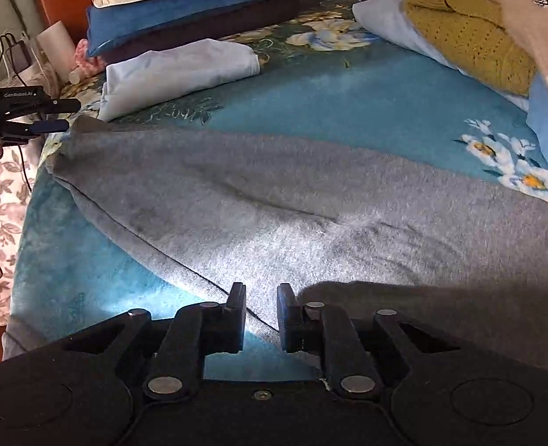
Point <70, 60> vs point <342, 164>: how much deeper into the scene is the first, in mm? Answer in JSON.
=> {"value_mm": 340}
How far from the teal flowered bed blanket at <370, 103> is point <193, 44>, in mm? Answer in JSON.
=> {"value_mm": 364}
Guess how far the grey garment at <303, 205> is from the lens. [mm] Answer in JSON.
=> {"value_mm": 247}
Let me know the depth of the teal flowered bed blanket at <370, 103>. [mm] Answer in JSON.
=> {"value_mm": 362}
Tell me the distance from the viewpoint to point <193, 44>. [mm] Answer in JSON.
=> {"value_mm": 531}
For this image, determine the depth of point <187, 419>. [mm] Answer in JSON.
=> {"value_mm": 48}
